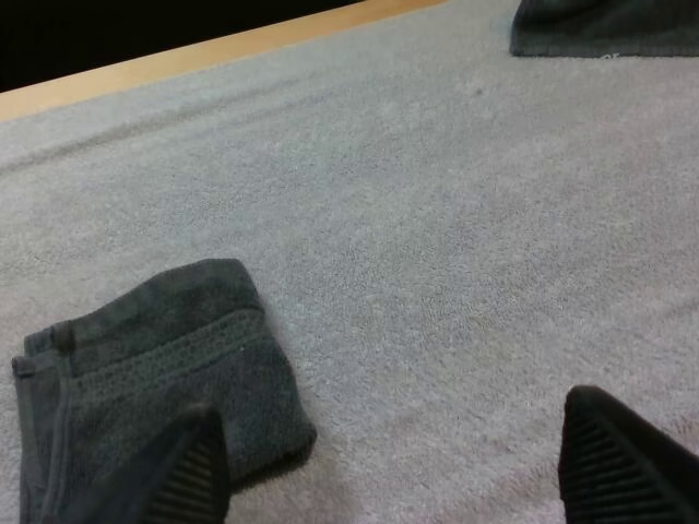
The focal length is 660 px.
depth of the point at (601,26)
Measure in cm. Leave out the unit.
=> 57.3
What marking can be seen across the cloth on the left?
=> It has a raised, textured woven band running across it.
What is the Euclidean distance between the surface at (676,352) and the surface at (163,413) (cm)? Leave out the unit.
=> 27.1
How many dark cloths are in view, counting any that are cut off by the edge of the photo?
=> There are two dark cloths in view.
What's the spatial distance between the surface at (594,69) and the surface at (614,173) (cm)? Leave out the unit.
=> 14.3
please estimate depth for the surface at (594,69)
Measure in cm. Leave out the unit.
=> 56.3
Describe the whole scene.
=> A pale grey, fuzzy fabric covers a surface with a light wood-coloured edge along the top left. A dark grey cloth lies folded at the lower left, and part of another dark cloth shows at the top right. Two blurry dark gripper fingers reach in from the bottom.
